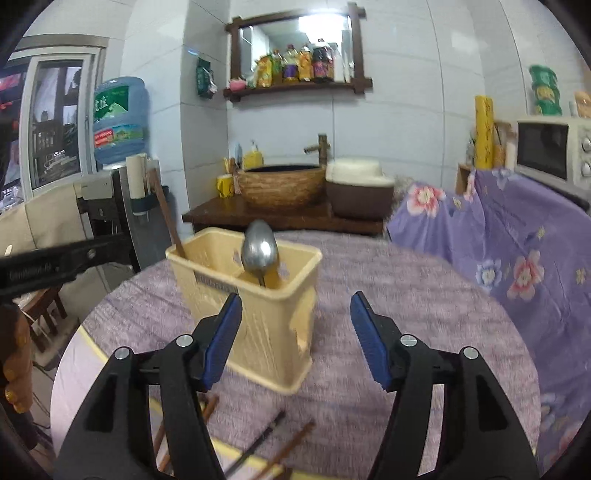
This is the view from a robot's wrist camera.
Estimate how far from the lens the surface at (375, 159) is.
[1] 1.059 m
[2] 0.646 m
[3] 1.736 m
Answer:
[1]
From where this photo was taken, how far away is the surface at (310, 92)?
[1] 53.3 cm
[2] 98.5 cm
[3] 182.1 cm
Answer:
[2]
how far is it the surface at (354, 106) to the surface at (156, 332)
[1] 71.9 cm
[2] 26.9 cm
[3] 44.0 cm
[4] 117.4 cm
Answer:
[4]
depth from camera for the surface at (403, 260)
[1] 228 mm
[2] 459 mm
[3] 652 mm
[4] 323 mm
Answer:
[2]
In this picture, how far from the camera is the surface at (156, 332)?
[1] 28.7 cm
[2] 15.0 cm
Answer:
[1]
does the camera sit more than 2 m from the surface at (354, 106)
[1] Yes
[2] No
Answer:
[2]
